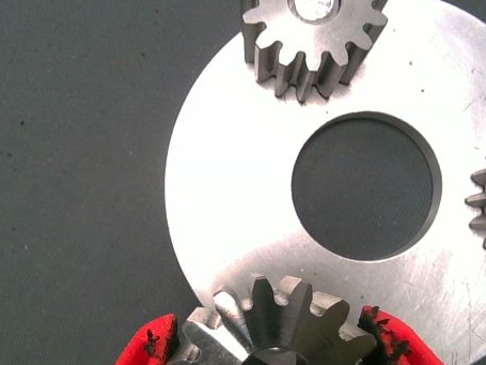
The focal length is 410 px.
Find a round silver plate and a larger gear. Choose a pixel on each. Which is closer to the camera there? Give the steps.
Round silver plate: pixel (440, 75), depth ≈ 14.1 cm
Larger gear: pixel (312, 24), depth ≈ 11.6 cm
Compare the depths: 11.6 < 14.1
Closer to the camera: larger gear
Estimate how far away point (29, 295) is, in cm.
14.8
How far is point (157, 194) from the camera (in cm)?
14.8
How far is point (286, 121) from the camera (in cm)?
14.1
